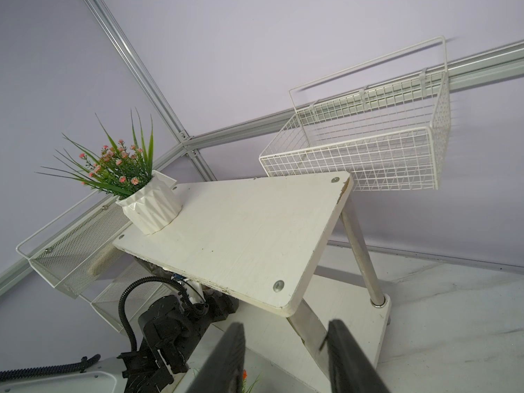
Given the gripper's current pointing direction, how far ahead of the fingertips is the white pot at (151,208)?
32.1 centimeters from the fingertips.
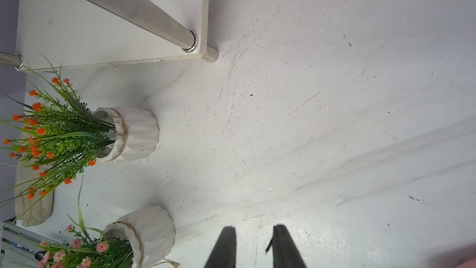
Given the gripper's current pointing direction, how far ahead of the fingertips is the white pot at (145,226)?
16.6 centimeters from the fingertips.
